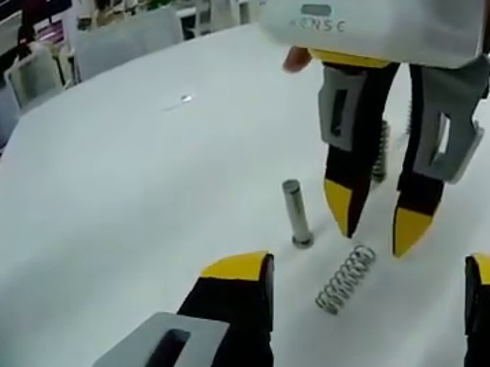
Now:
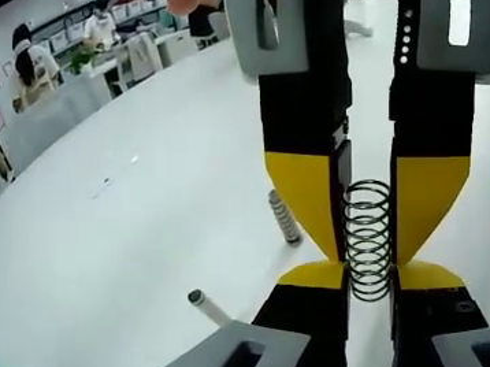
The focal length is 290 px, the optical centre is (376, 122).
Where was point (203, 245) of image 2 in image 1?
[283, 164]
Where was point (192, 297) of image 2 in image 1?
[286, 185]
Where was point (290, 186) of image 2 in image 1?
moved
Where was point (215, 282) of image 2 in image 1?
hidden
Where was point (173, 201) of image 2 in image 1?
[256, 124]
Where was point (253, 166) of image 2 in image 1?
hidden
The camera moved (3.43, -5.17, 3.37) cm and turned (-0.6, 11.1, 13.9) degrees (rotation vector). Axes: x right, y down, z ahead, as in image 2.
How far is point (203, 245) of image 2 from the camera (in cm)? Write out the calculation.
In image 1: (283, 164)
Lens distortion: too large to triangulate
Depth by eye ≈ 22.5 cm
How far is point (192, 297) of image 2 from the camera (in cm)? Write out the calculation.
In image 1: (286, 185)
Lens distortion: too large to triangulate
Depth by eye ≈ 12.3 cm
